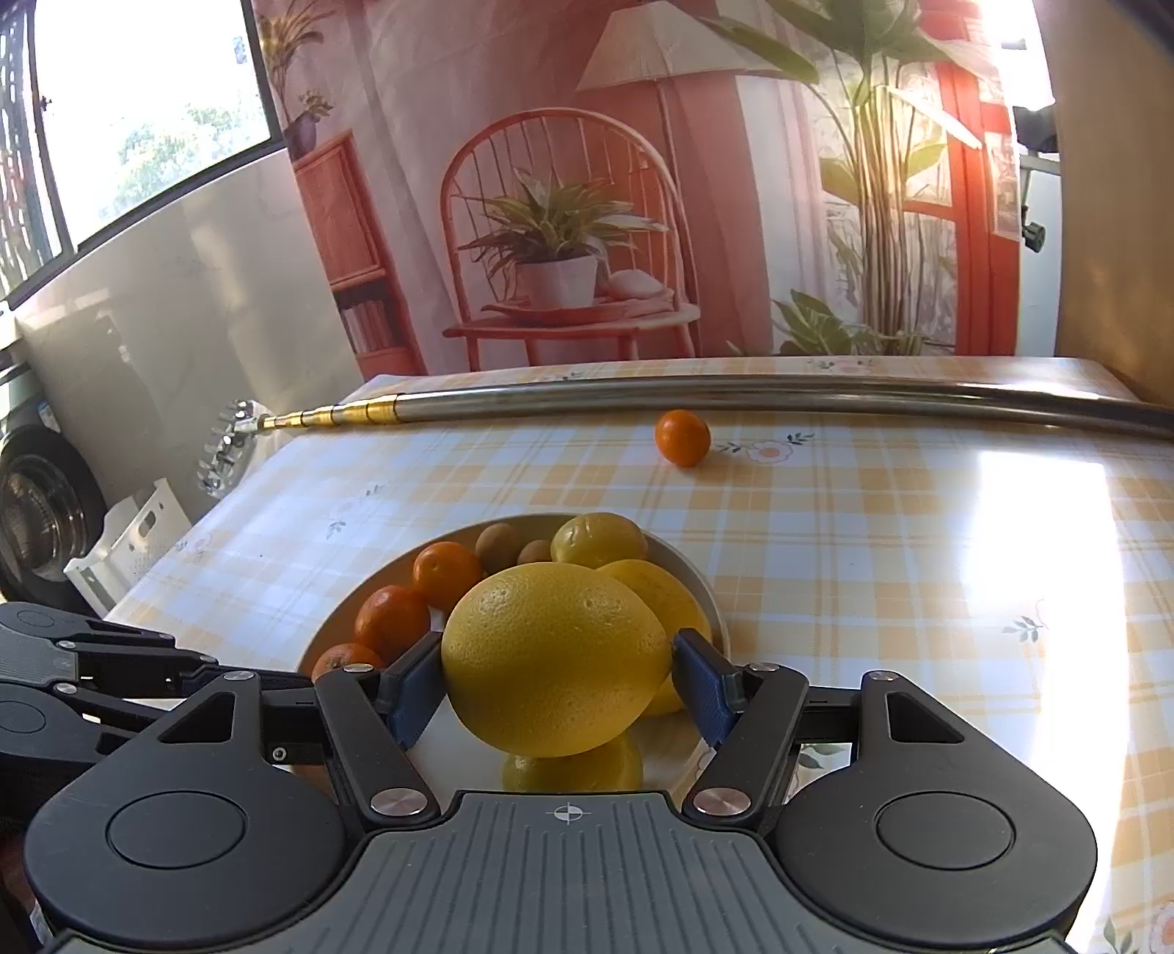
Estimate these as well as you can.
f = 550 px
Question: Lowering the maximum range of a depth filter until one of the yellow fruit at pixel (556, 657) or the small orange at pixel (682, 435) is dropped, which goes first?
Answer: the small orange

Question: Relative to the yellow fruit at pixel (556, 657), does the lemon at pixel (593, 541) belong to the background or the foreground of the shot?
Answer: the background

